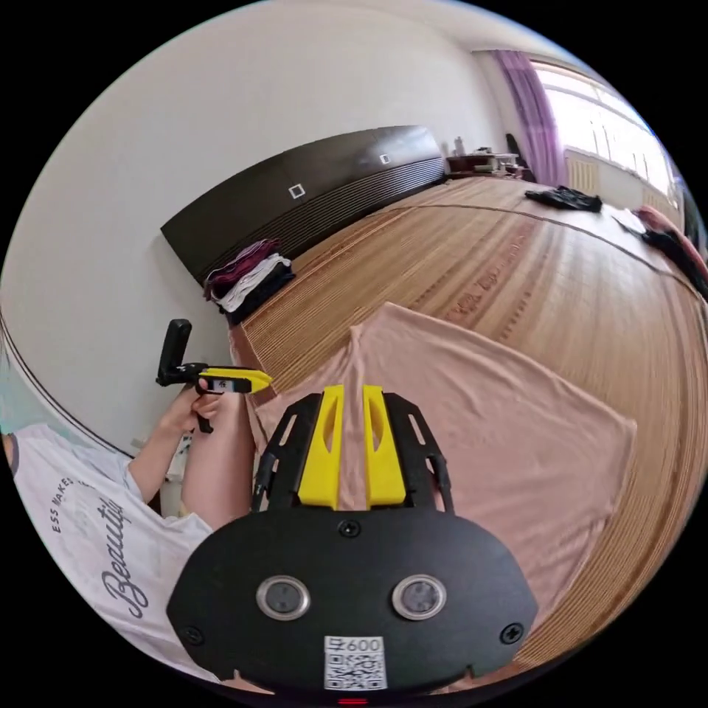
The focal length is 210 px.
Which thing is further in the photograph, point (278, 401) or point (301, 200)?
point (301, 200)

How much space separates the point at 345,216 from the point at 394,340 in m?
1.22

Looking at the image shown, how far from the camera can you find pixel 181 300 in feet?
3.19

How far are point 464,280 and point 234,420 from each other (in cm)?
68.8

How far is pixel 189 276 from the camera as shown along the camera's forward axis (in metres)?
0.94

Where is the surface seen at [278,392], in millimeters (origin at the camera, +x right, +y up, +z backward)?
(-170, -67, -441)

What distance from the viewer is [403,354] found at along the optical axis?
1.278ft

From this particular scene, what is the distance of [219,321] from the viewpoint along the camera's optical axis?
1218 millimetres

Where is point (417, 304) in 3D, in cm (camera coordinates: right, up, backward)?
(14.7, 13.6, -46.2)

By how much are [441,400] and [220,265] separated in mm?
1309

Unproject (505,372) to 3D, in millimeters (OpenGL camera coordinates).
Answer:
(250, -17, -292)

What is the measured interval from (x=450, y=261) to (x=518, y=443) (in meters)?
0.51

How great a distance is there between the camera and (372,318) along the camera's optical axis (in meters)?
0.48

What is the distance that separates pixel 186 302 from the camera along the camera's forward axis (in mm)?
999

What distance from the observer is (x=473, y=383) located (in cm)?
30.5

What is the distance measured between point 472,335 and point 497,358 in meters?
0.07

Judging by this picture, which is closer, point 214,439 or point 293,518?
point 293,518

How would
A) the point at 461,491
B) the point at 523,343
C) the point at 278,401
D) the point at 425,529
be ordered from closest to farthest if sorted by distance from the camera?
the point at 425,529, the point at 461,491, the point at 523,343, the point at 278,401

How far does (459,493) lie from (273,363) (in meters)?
0.48

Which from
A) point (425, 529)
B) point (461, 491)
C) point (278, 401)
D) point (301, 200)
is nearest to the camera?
point (425, 529)

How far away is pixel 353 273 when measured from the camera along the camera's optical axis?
664mm

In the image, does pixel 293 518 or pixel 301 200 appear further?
pixel 301 200

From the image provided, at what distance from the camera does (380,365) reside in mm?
394
